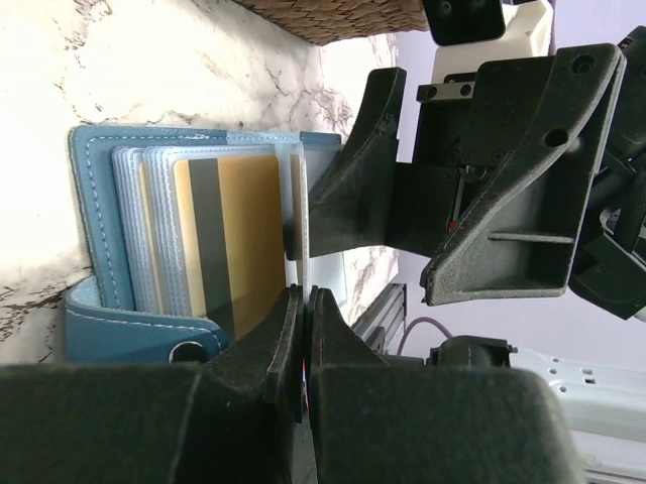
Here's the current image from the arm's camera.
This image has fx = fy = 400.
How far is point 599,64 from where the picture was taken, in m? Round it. That's 0.15 meters.
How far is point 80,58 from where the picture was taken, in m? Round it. That's 0.11 meters.
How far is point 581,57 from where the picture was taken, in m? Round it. That's 0.15 meters.
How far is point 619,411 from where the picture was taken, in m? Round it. That's 0.34 meters.
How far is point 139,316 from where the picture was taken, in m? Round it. That's 0.10 meters.
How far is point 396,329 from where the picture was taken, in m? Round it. That's 0.64 meters.
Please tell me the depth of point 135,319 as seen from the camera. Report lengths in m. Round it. 0.10 meters or so.
